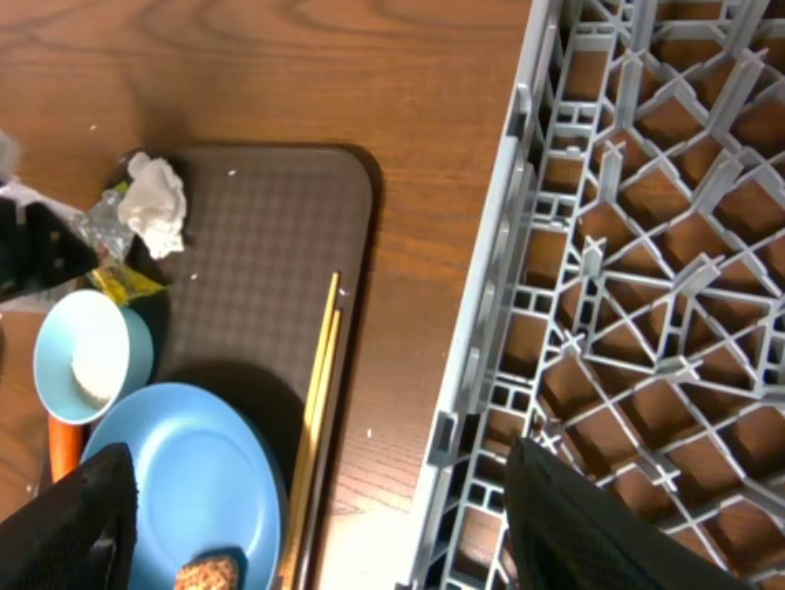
Suppose the image were accidentally flipped left-to-right. On which side of centre would the plate @ x=174, y=489 then be, left or right?
A. left B. right
-> B.
Does the right side of the frame lie nearer to the plate @ x=174, y=489 than the left side does?
A. yes B. no
-> B.
